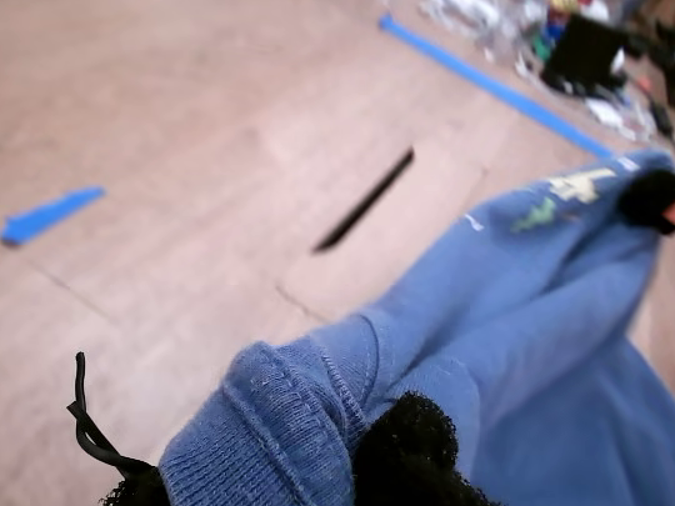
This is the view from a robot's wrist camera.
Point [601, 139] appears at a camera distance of 65.3 centimeters.
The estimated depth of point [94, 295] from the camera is 26.3 centimeters.
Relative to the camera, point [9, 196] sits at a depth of 29.1 centimeters.
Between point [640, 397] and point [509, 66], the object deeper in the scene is point [509, 66].
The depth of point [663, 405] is 31.6 centimeters.
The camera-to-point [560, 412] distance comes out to 30.0 centimeters.
